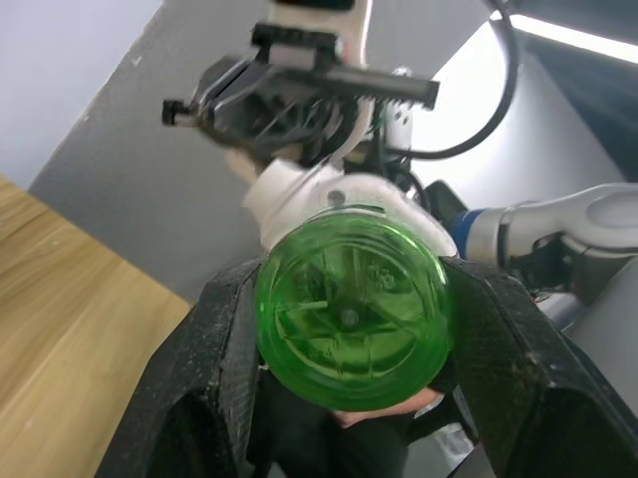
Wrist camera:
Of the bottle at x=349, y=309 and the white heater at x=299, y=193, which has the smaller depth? the bottle
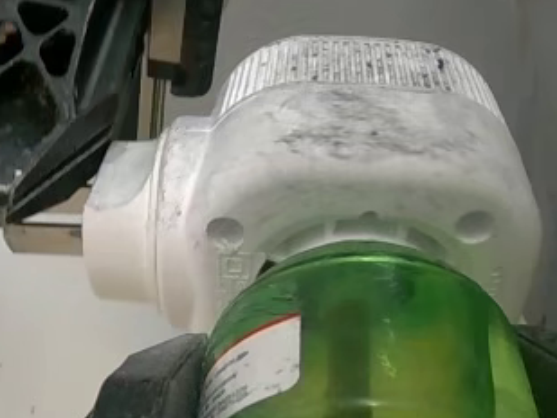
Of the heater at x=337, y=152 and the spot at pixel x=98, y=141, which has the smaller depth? the heater at x=337, y=152
